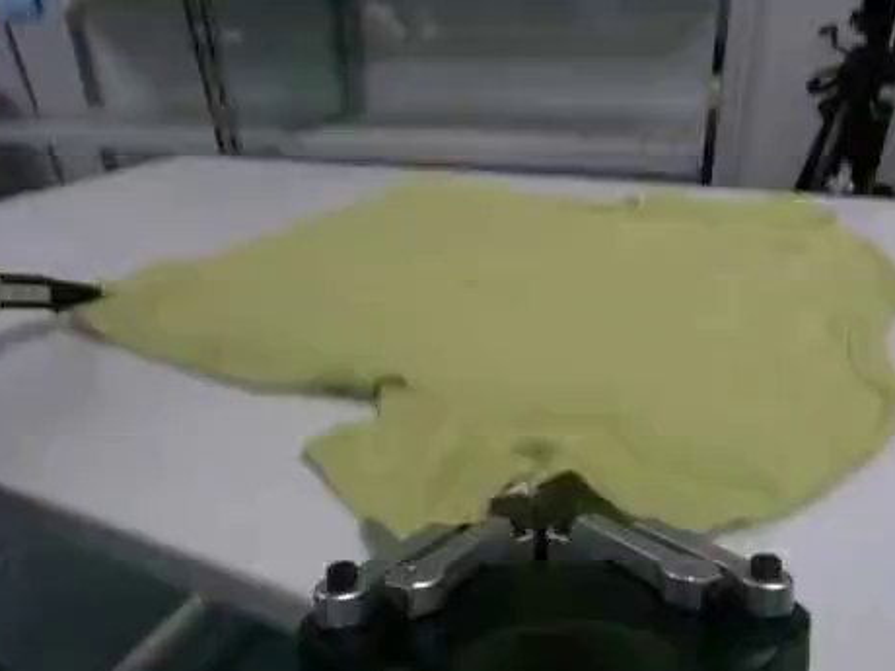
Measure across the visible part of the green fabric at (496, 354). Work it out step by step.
True size ~ 41.0 cm
Endpoints: (165, 361), (885, 347)
Size in pixels = sqrt((885 - 165)**2 + (361 - 347)**2) = 720 px
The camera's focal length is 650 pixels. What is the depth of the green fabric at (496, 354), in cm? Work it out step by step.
Distance = focal length * true size / size in pixels = 650 * 41.0 / 720 = 37.0 cm
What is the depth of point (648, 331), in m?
0.383
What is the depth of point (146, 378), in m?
0.367
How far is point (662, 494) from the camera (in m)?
0.257
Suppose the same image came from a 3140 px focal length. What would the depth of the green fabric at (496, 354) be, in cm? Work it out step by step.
Distance = focal length * true size / size in pixels = 3140 * 41.0 / 720 = 178.8 cm
